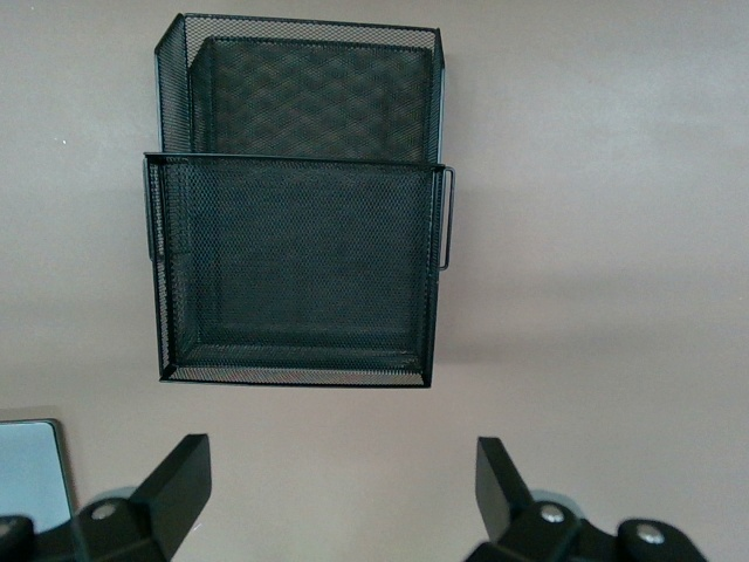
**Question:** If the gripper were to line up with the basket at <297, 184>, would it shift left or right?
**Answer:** left

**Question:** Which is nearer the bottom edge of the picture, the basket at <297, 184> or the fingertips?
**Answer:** the fingertips

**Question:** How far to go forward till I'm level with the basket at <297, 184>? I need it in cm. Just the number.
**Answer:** 37.1

